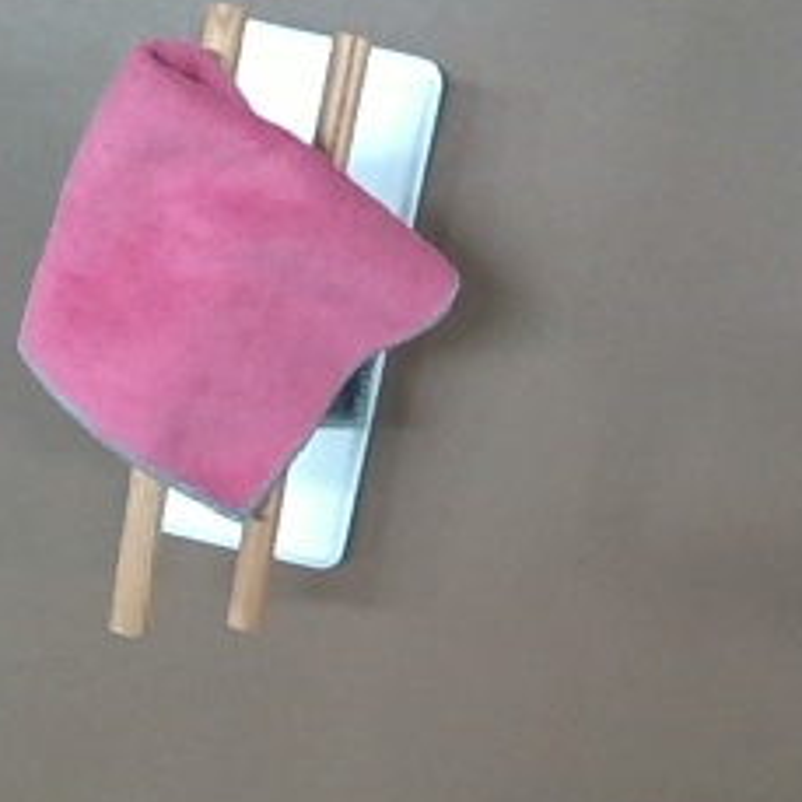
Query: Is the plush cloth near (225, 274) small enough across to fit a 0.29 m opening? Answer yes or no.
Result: yes
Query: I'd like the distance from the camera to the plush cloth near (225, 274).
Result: 48.6 cm
